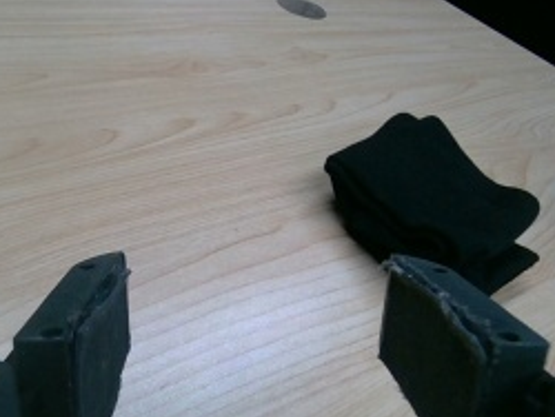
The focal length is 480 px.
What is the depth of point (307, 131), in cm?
30.6
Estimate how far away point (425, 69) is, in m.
0.426
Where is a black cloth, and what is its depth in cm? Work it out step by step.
Pixel: (425, 209)
Edges: (354, 145), (513, 276)
Size in pixels = sqrt((513 - 354)**2 + (276 - 145)**2) = 206 px
Physical size ~ 9.9 cm
Depth = focal length * physical size / size in pixels = 480 * 9.9 / 206 = 23.1 cm
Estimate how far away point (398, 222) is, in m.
0.221
